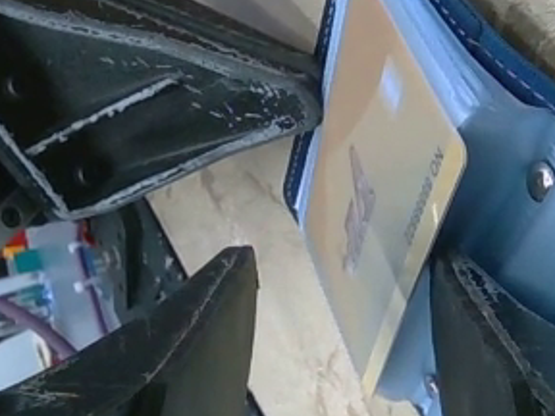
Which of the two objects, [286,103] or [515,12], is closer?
[515,12]

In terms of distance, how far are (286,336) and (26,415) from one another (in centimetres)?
19.7

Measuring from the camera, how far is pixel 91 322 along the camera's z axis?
59.5 cm

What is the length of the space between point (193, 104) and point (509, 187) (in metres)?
0.092

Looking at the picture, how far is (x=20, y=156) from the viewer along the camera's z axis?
0.200 meters

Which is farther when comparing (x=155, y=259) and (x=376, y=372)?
(x=155, y=259)

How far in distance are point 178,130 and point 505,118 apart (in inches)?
4.01

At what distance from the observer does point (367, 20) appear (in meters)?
0.147

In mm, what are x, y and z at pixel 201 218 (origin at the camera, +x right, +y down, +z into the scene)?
(-31, 4, 320)

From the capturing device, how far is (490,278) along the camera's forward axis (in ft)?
0.391

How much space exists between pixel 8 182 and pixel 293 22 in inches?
3.52

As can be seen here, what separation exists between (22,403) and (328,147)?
4.55 inches

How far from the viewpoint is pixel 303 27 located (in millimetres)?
199

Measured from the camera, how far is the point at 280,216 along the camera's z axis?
244 millimetres

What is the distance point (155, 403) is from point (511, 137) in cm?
7.0

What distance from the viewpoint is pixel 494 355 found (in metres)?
0.088

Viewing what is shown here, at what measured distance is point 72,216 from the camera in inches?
8.39

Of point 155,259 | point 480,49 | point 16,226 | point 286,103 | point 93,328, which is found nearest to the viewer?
point 480,49

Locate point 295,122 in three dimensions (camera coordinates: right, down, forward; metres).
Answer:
(0.005, -0.021, 0.181)

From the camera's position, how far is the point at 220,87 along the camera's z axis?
183 mm

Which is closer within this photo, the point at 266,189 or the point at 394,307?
the point at 394,307

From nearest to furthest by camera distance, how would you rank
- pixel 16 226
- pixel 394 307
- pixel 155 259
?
pixel 394 307
pixel 16 226
pixel 155 259

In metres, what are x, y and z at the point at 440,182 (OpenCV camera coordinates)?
(0.028, -0.004, 0.127)
